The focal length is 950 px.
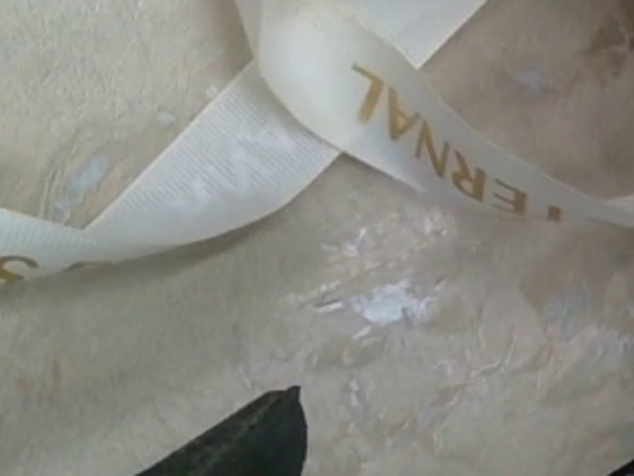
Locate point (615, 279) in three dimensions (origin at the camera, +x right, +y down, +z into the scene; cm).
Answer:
(7.6, 1.1, 23.2)

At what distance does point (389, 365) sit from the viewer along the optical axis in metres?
0.21

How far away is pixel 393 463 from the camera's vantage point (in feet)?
0.72

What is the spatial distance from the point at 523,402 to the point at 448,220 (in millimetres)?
52

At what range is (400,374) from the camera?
0.709 ft

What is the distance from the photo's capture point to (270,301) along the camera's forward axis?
0.666 feet

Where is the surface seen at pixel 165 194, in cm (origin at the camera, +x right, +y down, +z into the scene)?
(-2.7, -0.8, 19.2)

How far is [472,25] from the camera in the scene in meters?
0.21

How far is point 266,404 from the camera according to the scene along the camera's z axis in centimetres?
14.1

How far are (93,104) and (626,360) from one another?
14.3 centimetres

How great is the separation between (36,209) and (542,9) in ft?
0.38

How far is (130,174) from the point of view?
0.622ft

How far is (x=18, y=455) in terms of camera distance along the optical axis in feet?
0.63

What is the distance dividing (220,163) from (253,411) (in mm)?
70

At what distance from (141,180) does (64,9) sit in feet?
0.11

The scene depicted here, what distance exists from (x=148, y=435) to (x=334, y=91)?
7.8cm

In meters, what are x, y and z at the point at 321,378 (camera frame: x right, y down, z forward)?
(0.002, 0.031, 0.210)

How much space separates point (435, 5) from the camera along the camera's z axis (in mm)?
203
